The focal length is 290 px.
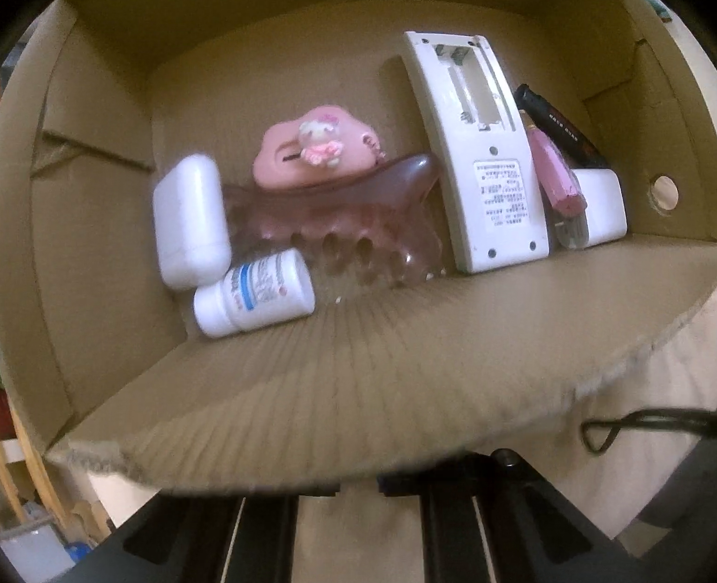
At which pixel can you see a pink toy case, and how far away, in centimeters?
(314, 154), 10.5 centimeters

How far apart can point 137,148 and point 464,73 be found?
0.15 metres

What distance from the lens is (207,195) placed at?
9.7 cm

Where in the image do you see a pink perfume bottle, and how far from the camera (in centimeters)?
[558,182], 10.2 centimeters

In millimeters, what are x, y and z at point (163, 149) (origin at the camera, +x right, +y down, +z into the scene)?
(-102, -76, 111)

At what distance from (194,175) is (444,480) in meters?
0.14

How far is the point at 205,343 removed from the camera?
0.12 metres

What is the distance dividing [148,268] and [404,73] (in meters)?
0.15

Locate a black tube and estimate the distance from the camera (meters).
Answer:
(561, 125), 0.111 meters

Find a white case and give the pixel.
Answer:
(189,218)

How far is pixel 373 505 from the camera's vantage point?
0.351 feet

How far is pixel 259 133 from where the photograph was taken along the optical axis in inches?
4.49

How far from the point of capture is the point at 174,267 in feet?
0.33

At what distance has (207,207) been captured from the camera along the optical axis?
0.315ft

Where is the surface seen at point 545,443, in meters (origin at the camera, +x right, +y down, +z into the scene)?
(0.098, 0.078, 0.110)

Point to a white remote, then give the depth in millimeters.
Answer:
(481,158), 103 millimeters

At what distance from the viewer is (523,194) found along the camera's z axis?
106mm

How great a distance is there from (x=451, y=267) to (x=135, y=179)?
14.9 centimetres

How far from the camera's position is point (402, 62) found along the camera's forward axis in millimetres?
111

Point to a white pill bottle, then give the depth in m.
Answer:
[253,293], 0.106 m
